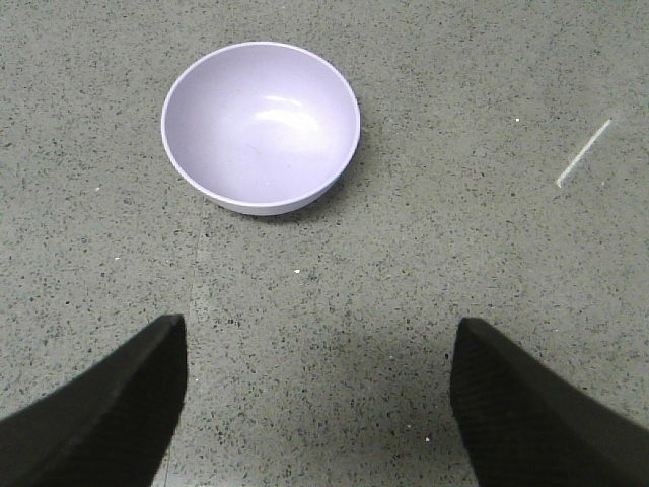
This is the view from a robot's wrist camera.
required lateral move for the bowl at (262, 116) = left
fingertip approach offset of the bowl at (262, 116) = 30 cm
